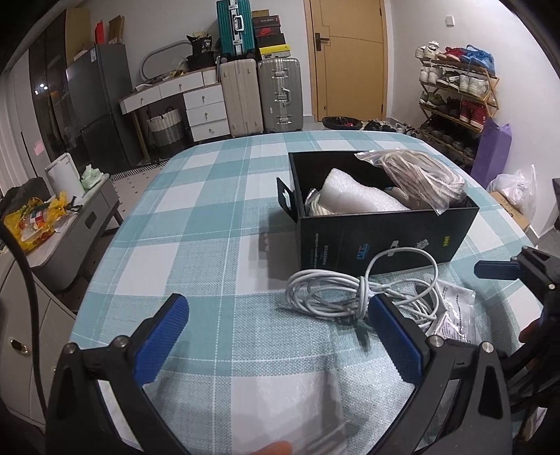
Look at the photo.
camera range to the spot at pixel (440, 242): 16.0 centimeters.
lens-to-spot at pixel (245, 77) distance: 138.7 centimeters.
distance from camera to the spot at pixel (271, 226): 24.8 centimeters.
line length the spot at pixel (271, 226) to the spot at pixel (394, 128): 203.5 centimeters.
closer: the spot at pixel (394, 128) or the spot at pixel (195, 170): The spot at pixel (195, 170).
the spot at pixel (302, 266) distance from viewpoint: 17.1 centimeters.
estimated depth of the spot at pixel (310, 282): 15.4 centimeters.
